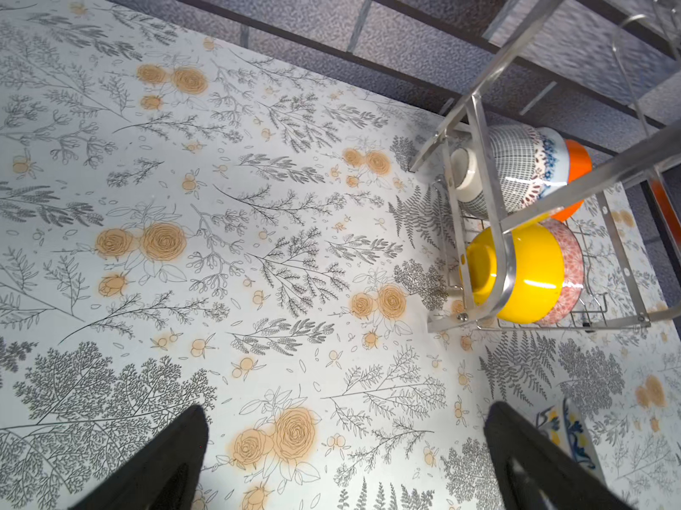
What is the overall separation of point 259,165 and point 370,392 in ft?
0.928

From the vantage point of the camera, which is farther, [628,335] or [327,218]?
[628,335]

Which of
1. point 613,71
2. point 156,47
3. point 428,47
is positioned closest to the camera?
point 156,47

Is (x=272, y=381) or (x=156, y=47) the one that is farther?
(x=156, y=47)

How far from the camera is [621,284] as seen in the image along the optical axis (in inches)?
21.62

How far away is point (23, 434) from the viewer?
21.9 centimetres

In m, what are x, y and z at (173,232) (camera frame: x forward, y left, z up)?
(0.300, 0.173, 0.022)

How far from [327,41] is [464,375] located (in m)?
0.477

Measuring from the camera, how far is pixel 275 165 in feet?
1.200

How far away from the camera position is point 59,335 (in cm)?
24.3

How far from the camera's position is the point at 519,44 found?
0.862 feet

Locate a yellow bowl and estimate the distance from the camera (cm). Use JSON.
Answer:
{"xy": [524, 273], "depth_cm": 28.1}

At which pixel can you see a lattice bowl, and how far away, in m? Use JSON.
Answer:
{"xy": [515, 163], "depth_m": 0.316}

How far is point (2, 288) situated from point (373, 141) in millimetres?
429

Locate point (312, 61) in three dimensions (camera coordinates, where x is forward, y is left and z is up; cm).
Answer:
(44.9, 4.4, 28.4)

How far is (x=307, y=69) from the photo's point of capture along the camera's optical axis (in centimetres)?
45.9

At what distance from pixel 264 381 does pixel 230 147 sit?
10.07 inches

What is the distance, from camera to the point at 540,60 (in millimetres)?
462

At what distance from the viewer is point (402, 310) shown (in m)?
0.364
